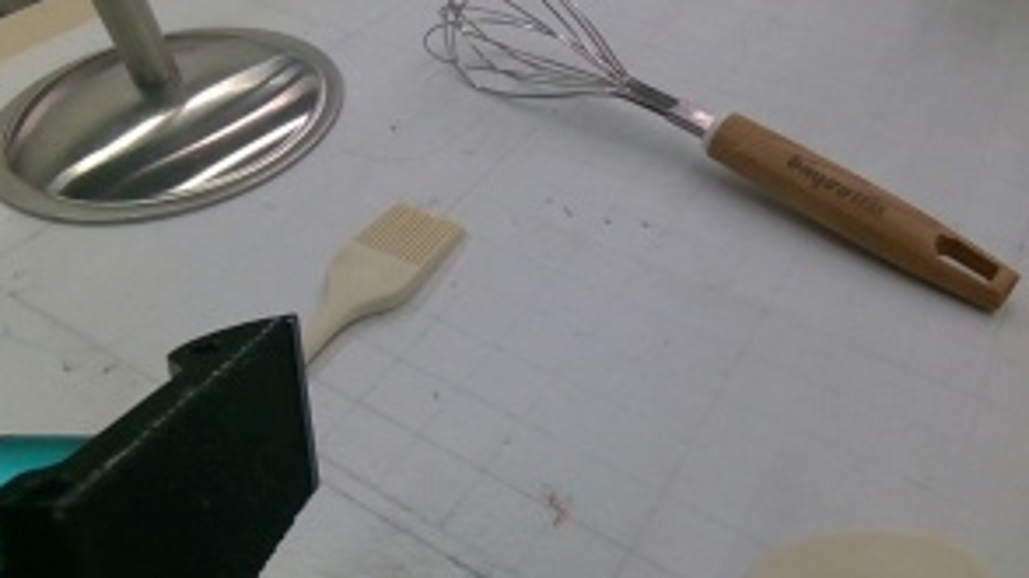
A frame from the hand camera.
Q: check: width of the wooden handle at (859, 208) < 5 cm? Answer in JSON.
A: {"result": true}
